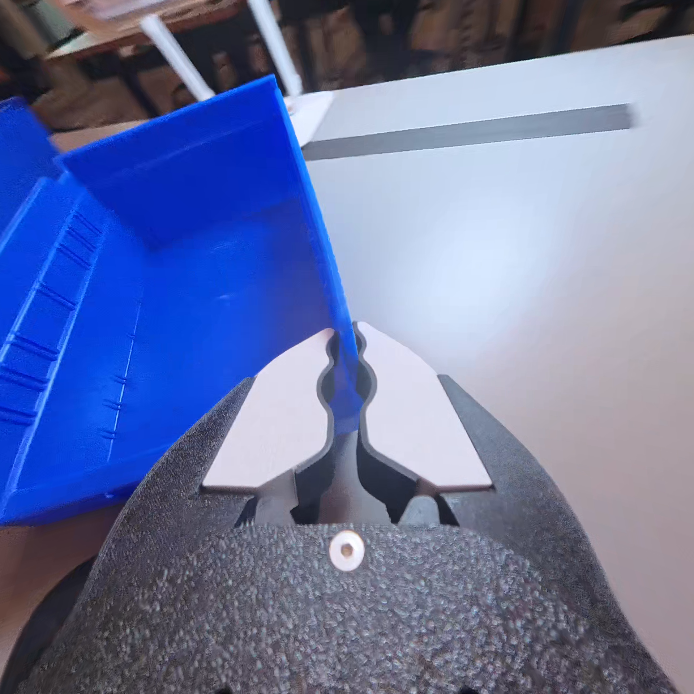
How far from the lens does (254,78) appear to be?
2102mm

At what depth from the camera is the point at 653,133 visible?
26.5cm

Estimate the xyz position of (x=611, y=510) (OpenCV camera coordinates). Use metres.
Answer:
(0.129, 0.080, 0.142)

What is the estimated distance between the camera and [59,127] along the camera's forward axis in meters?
3.147

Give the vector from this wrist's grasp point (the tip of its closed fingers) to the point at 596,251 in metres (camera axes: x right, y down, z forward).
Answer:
(0.186, -0.063, 0.072)

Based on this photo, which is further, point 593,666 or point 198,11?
point 198,11

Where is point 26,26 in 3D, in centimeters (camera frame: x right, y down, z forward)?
(-406.2, -406.2, 368.7)

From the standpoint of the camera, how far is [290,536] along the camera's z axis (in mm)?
51

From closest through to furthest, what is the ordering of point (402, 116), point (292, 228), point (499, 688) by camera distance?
point (499, 688) → point (292, 228) → point (402, 116)

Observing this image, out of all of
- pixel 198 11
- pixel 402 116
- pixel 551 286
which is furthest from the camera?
pixel 198 11

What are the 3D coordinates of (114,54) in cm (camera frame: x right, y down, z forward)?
(-126.9, -159.7, 158.9)

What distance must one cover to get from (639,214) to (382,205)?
20.6cm

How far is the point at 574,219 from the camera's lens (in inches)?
9.26

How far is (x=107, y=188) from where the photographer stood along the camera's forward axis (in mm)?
274

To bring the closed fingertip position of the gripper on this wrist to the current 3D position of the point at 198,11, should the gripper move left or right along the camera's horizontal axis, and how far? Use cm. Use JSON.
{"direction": "left", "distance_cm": 64.6}

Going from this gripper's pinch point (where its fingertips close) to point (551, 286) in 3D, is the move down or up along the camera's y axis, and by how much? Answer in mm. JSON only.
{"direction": "up", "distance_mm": 36}

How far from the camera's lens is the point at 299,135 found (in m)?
0.400

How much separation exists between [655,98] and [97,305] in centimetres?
55.7

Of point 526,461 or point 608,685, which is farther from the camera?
point 526,461

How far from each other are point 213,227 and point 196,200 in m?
0.029

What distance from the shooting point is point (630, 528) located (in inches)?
5.42

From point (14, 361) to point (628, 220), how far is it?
1.430 feet

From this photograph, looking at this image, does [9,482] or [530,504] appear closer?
[530,504]

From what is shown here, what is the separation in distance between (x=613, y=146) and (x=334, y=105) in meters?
0.359

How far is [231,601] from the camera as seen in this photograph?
0.044 metres

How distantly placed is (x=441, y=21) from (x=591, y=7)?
143.1 cm

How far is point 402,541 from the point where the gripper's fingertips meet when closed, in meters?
0.103
